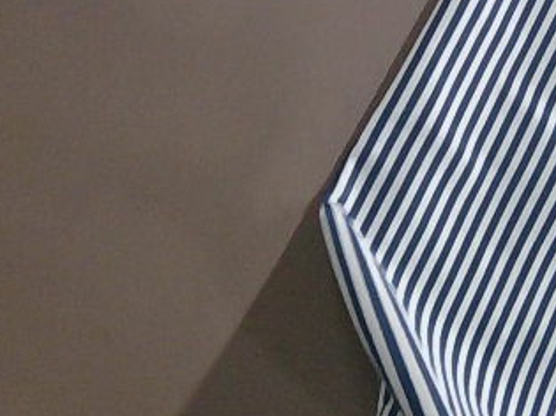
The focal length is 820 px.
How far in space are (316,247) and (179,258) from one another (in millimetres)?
48

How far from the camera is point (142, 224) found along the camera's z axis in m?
0.293

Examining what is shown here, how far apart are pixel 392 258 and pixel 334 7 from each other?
94 mm

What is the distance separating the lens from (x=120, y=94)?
294mm

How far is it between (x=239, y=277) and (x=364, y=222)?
1.90 inches

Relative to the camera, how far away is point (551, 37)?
0.982 ft

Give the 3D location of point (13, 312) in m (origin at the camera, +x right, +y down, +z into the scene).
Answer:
(-0.088, 0.035, 0.291)

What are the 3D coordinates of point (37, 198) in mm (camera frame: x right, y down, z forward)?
(-81, -4, 292)

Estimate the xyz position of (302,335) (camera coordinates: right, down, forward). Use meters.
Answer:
(0.009, 0.046, 0.296)

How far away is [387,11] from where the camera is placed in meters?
0.299

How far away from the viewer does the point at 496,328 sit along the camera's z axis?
0.294 m

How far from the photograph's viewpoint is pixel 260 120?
29.6 centimetres

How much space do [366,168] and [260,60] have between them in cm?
5.4

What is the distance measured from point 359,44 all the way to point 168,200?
3.48 inches

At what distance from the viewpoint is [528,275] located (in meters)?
0.296

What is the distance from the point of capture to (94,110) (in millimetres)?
293

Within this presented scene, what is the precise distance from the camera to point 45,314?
29.1cm

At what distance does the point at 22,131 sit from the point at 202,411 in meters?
0.114
